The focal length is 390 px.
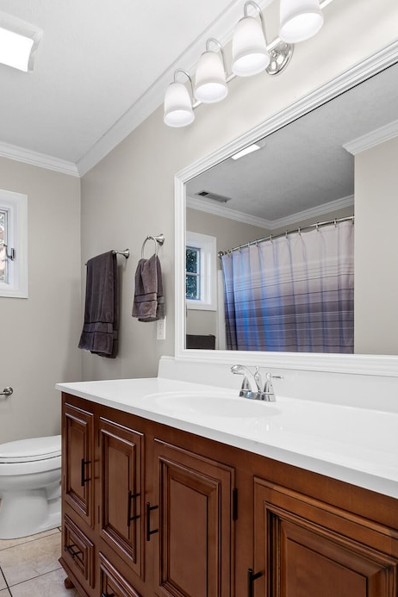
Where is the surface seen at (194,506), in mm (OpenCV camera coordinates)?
(-11, 488, 882)

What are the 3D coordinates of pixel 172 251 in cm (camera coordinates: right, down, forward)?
(-13, -23, 199)

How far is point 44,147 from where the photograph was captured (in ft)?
9.16

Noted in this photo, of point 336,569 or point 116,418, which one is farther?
point 116,418

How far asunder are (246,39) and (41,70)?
1145 mm

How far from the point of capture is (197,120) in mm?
1872

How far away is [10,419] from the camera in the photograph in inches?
103

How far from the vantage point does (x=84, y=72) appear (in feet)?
6.75

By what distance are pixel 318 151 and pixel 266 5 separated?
64 cm

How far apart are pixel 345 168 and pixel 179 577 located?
124cm

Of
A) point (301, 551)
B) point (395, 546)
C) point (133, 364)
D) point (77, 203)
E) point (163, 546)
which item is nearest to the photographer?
point (395, 546)

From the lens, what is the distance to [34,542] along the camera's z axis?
199 centimetres

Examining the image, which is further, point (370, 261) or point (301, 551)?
point (370, 261)

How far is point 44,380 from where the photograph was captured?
2.79 metres

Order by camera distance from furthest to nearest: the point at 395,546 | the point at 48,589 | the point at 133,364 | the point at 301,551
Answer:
the point at 133,364 > the point at 48,589 > the point at 301,551 > the point at 395,546

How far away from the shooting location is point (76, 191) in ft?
10.1

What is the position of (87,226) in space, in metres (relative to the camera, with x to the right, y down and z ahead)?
(-0.82, -0.51, 2.95)

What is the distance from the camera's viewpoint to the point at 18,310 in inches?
107

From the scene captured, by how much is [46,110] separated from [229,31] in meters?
1.19

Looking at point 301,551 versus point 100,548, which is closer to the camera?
point 301,551

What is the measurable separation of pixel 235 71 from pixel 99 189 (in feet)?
5.15

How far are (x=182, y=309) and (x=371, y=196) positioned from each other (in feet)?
3.20

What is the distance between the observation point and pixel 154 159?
219cm
